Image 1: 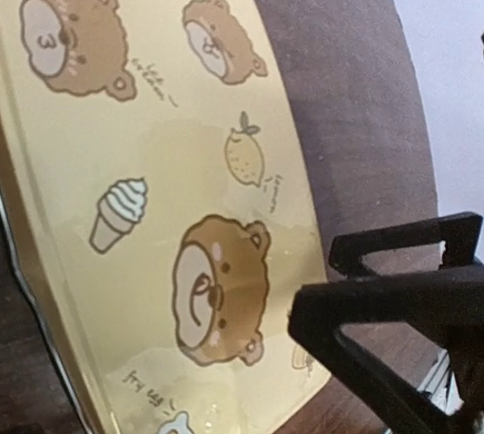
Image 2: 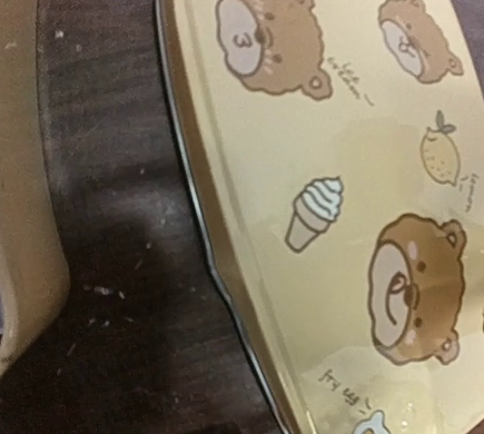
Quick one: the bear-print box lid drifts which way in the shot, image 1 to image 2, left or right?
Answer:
right
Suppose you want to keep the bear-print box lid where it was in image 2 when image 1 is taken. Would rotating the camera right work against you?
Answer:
yes
